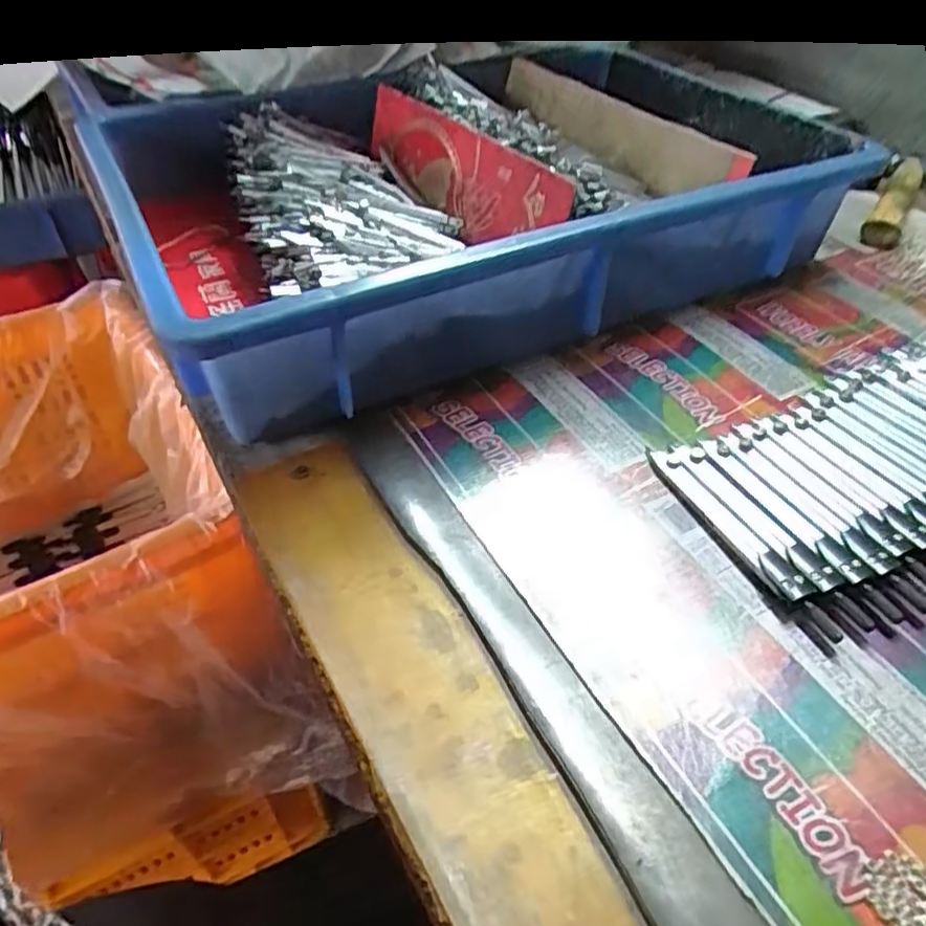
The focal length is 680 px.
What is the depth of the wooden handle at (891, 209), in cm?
50.8
